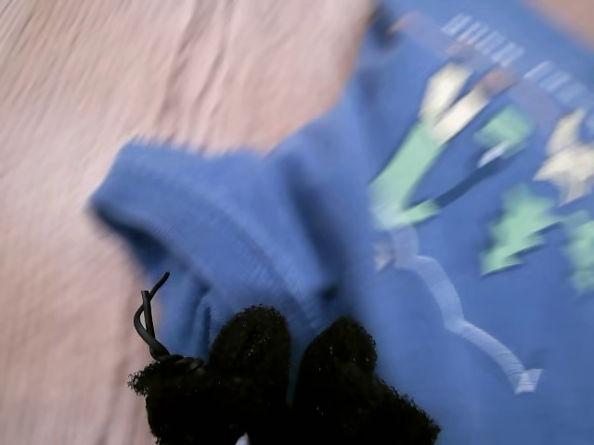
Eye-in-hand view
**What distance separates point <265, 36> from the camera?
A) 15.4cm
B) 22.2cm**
A

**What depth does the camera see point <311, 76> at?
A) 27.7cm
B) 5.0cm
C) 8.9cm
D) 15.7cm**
D

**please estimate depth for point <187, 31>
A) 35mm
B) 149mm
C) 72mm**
B

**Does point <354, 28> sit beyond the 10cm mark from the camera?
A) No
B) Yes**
B

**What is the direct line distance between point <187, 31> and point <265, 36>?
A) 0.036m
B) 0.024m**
A

